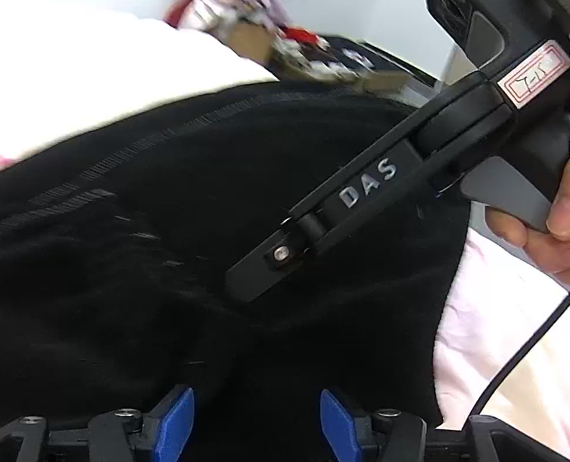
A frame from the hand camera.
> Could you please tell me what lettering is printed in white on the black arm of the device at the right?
The white lettering reads "DAS".
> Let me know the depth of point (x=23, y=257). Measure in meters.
0.234m
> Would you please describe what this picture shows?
A black piece of clothing or fabric with visible seams lies on a pale, pinkish-white surface, with a hand and a black handheld device at the right, blue-tipped gripper jaws at the bottom, and a blurry container of assorted items in the background.
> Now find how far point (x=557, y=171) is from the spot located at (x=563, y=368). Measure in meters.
0.179m
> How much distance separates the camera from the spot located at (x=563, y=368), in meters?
0.244m
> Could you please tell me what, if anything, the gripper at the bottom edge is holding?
The gripper does not appear to be holding anything; its jaws are open in front of the dark fabric.
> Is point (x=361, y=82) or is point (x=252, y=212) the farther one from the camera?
point (x=361, y=82)
